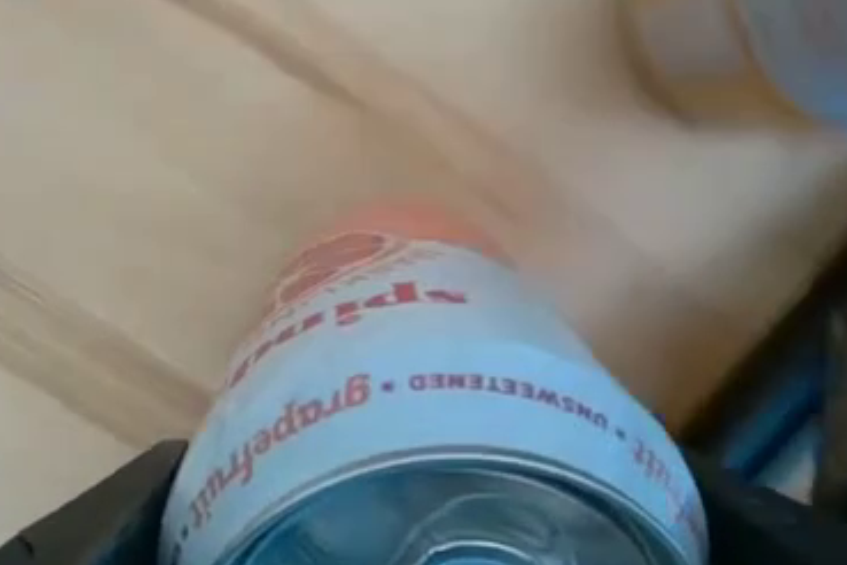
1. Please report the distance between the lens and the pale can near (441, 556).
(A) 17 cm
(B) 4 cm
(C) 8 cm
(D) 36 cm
(C)
